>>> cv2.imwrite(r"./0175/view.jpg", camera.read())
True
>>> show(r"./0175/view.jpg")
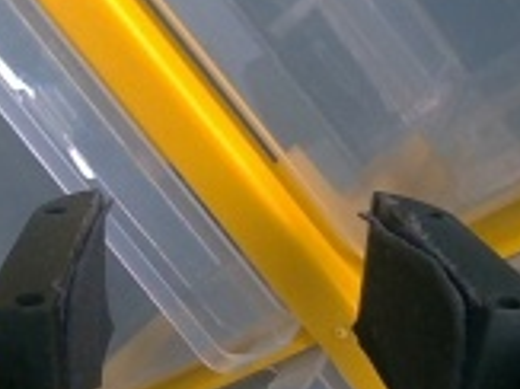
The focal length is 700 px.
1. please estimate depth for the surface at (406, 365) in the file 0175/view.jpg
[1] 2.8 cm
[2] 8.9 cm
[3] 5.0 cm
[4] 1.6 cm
[2] 8.9 cm
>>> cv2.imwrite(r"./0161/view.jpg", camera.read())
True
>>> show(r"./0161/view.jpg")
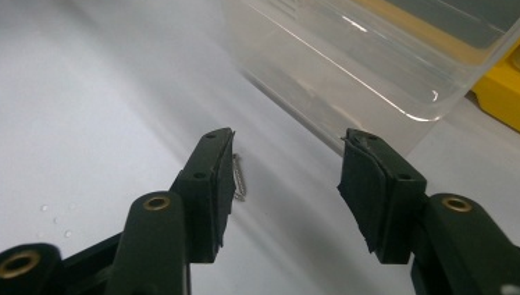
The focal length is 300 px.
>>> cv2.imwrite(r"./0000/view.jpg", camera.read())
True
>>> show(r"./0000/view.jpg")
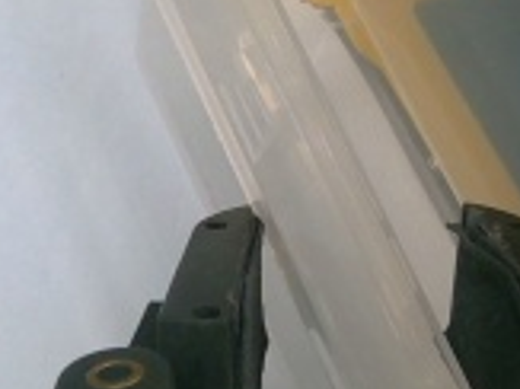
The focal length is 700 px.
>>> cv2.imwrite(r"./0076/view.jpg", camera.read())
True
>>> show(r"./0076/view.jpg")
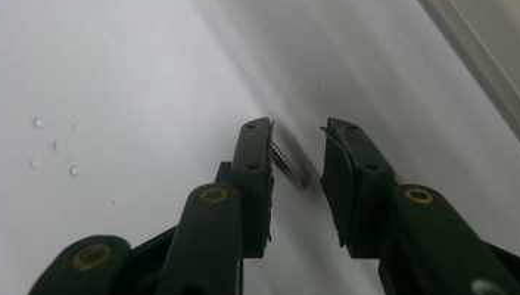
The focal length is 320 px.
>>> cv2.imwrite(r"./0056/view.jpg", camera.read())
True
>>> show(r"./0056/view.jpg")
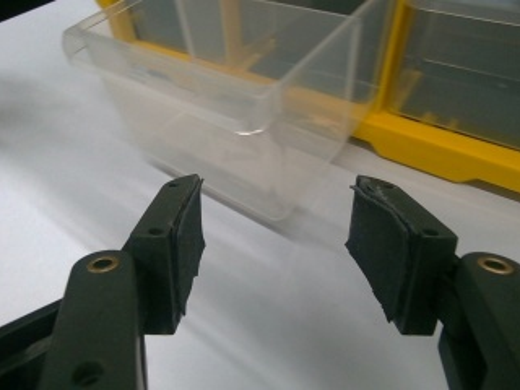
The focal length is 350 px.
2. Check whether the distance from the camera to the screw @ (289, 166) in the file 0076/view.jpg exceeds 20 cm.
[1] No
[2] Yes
[1] No
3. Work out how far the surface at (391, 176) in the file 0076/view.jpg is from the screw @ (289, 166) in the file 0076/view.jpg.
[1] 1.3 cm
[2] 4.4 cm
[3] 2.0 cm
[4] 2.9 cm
[2] 4.4 cm
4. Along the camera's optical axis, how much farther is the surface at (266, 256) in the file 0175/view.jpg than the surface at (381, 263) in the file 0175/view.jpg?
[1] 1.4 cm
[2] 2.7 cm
[2] 2.7 cm
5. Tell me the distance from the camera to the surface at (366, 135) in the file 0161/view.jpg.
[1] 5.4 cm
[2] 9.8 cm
[2] 9.8 cm
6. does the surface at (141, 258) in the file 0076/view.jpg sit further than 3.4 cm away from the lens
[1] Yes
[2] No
[1] Yes
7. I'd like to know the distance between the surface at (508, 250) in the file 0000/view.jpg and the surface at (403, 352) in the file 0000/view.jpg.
2.1 cm
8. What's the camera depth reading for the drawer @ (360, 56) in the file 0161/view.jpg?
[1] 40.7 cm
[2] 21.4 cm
[2] 21.4 cm
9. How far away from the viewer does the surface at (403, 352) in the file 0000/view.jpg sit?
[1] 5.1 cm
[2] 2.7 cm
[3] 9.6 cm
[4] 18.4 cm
[3] 9.6 cm
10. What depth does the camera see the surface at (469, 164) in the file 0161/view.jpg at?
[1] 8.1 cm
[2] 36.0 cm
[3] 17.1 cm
[3] 17.1 cm
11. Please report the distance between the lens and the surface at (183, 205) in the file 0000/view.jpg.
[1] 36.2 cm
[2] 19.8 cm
[2] 19.8 cm
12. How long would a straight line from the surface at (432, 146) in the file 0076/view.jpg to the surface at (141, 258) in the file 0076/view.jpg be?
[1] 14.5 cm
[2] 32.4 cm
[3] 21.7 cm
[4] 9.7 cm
[4] 9.7 cm
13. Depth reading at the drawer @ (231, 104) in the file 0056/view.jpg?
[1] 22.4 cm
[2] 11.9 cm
[2] 11.9 cm
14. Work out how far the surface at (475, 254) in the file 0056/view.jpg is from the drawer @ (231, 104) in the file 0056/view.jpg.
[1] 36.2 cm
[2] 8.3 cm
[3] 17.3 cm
[2] 8.3 cm
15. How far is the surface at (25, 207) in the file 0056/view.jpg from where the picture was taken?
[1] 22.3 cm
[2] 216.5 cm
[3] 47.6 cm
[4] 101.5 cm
[1] 22.3 cm
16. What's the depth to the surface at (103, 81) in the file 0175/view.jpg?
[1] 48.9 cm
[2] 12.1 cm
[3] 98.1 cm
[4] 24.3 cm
[2] 12.1 cm
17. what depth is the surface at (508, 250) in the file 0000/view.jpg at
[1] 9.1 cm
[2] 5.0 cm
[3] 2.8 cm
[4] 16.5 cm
[1] 9.1 cm
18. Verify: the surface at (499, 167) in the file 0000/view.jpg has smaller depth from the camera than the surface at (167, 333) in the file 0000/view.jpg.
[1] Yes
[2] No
[2] No
